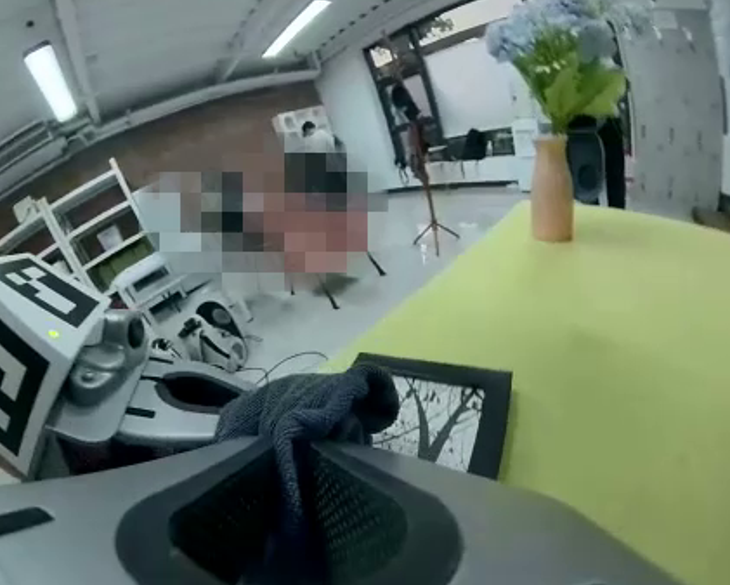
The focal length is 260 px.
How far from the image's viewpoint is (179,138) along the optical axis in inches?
117.85

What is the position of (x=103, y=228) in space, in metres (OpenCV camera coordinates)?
(-3.480, -0.985, 2.429)

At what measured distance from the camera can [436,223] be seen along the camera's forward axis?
7.262 ft

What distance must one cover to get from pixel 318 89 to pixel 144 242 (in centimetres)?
415.5

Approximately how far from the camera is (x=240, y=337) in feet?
5.04

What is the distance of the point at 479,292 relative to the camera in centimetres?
28.5

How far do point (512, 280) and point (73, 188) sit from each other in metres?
4.62

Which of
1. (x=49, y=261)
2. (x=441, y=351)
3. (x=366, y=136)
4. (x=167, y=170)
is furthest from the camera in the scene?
(x=366, y=136)

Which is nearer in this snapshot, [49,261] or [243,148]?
[49,261]

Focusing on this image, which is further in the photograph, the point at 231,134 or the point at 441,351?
the point at 231,134

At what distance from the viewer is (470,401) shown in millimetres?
165

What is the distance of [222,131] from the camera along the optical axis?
3419 mm

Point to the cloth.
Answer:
[300,408]

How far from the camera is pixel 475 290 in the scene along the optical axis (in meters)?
0.29

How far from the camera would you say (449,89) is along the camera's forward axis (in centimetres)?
345.6

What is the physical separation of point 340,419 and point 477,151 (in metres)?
4.33

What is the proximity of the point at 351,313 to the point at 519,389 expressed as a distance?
5.265ft

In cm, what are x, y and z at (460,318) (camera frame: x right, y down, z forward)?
(9.2, 2.4, 25.5)
